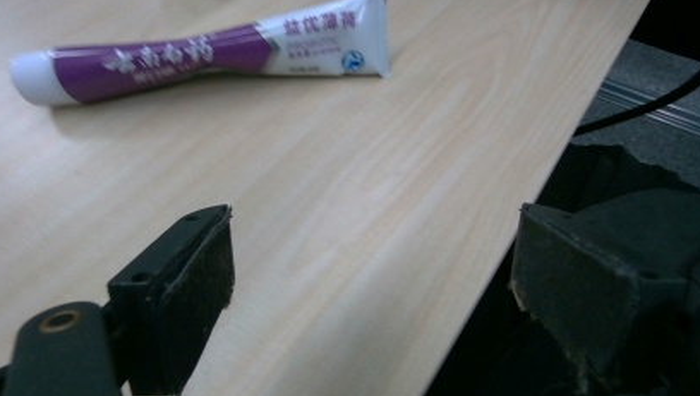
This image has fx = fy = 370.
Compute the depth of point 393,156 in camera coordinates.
18.7 centimetres
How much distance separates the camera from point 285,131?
19.6 centimetres
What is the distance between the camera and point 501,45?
23.5 centimetres
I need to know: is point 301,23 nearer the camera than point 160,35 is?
yes
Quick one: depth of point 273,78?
21.8 centimetres
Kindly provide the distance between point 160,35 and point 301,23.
11.2 centimetres
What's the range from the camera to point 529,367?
23.9 centimetres
